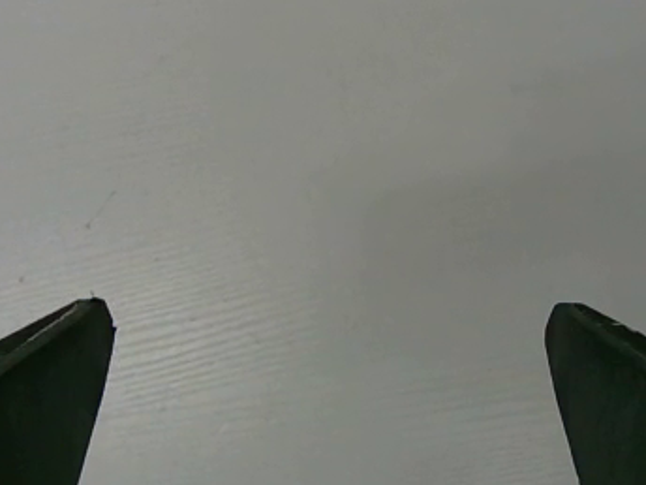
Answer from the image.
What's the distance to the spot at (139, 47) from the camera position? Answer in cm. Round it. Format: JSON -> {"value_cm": 36}
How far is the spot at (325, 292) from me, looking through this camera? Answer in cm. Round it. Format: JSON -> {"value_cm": 30}
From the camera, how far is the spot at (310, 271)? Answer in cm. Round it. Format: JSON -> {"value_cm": 31}
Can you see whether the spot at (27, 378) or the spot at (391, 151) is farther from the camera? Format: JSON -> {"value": "spot at (391, 151)"}
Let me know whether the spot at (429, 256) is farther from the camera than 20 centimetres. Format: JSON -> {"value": true}
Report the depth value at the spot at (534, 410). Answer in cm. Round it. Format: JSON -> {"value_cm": 28}
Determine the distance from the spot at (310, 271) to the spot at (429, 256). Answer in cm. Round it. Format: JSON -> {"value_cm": 5}
